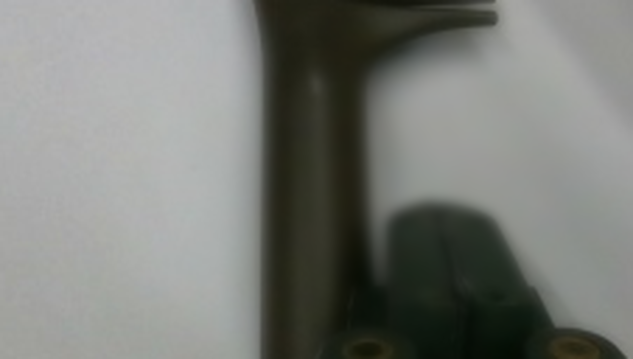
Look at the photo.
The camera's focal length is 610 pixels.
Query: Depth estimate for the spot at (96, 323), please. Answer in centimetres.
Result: ~11 centimeters
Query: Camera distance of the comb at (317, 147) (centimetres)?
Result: ~11 centimeters
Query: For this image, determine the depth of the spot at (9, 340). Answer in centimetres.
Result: ~11 centimeters
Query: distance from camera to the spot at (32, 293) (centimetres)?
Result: ~11 centimeters
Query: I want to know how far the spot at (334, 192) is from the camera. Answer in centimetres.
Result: ~9 centimeters
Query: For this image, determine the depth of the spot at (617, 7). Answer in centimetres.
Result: ~12 centimeters
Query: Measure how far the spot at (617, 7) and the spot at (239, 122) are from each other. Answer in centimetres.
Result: ~8 centimeters
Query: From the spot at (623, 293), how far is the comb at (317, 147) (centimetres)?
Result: ~6 centimeters
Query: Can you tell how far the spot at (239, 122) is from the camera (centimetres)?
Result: ~12 centimeters
